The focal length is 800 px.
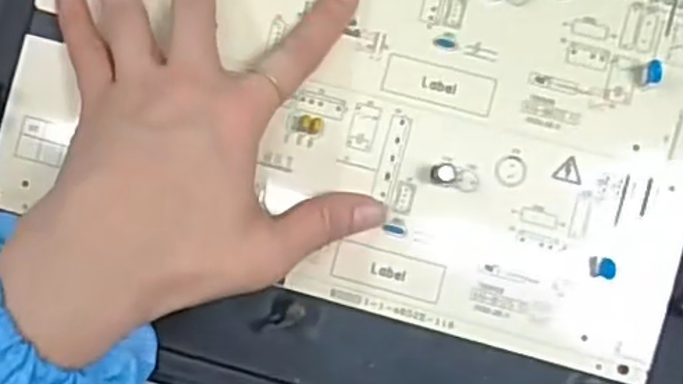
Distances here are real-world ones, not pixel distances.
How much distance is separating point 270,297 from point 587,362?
0.446 ft

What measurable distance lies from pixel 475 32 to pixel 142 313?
0.18 metres

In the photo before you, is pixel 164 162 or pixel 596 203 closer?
pixel 164 162

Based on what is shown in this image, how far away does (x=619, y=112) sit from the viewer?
0.35 m

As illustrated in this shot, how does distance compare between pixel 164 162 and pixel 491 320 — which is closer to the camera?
pixel 164 162

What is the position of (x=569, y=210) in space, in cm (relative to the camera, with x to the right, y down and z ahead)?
(9.5, 0.8, 34.7)

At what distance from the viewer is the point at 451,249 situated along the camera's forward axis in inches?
13.62

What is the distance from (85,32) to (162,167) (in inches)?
3.52

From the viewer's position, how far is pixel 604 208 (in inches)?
13.66

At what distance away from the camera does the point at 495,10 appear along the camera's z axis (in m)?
0.35

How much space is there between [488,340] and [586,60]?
0.12 m

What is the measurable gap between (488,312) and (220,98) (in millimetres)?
144

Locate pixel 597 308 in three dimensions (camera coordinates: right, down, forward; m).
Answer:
(0.106, 0.049, 0.345)

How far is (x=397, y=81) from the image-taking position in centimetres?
34.8

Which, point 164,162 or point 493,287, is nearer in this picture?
point 164,162

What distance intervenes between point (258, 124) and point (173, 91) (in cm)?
3.5

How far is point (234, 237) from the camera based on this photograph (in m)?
0.30

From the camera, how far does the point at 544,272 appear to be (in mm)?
345

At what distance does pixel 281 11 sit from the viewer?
0.35 meters

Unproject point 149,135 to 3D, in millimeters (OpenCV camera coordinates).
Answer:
(-69, -20, 283)

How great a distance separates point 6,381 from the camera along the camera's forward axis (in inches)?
10.11
